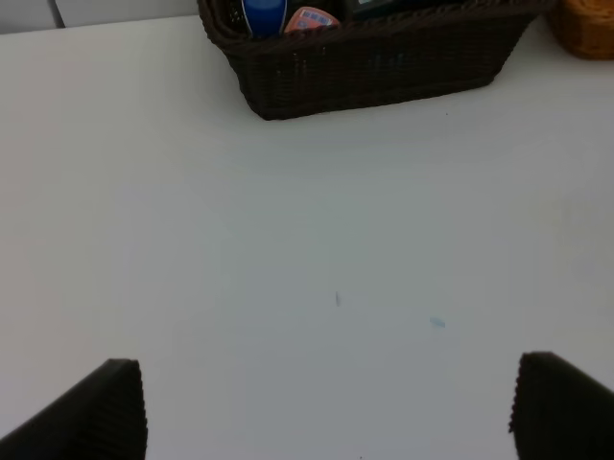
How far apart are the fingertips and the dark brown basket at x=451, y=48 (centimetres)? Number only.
39.7
